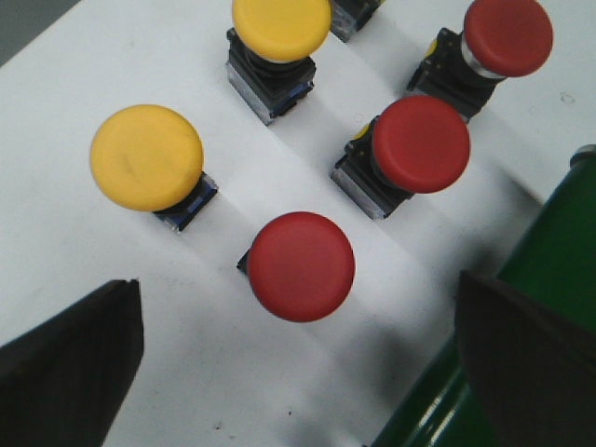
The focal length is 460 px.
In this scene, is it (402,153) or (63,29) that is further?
(63,29)

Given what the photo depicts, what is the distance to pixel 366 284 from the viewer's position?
0.785ft

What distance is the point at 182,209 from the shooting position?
0.656 feet

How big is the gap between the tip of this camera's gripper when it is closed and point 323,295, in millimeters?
45

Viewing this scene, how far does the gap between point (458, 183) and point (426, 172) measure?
9.1 centimetres

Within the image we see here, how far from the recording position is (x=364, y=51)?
0.853 ft

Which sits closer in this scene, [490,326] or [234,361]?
[490,326]

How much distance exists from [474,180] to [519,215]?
0.103 feet

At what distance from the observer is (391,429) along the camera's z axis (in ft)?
0.553

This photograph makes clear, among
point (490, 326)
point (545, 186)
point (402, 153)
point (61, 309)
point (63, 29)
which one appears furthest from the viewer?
point (545, 186)

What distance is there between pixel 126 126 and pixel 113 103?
0.085m

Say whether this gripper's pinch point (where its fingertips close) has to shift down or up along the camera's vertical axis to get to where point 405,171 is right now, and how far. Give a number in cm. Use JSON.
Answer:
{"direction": "up", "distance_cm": 4.5}

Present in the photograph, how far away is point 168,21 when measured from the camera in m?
0.246

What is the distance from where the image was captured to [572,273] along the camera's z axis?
180mm

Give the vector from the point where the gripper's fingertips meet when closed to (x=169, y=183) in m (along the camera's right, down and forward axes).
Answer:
(-0.045, -0.040, 0.044)

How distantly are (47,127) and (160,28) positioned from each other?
77 millimetres

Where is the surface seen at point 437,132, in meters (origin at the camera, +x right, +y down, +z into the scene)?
(0.053, -0.027, 0.176)

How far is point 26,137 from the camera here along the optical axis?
0.227 m

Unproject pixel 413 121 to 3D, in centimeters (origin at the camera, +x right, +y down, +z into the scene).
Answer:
(4.4, -3.2, 17.6)

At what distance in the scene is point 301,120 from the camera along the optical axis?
0.248 meters

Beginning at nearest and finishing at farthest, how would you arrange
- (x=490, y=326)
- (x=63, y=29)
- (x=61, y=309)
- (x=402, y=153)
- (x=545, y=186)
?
1. (x=490, y=326)
2. (x=402, y=153)
3. (x=61, y=309)
4. (x=63, y=29)
5. (x=545, y=186)

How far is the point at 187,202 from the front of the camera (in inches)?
7.82

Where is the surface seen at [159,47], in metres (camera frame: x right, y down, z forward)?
(-0.073, -0.082, 0.243)

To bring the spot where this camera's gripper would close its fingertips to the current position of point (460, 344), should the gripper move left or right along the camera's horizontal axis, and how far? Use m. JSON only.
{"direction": "right", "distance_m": 0.041}

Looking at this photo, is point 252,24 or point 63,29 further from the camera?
point 63,29

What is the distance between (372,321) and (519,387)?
0.488 ft

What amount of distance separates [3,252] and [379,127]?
182 millimetres
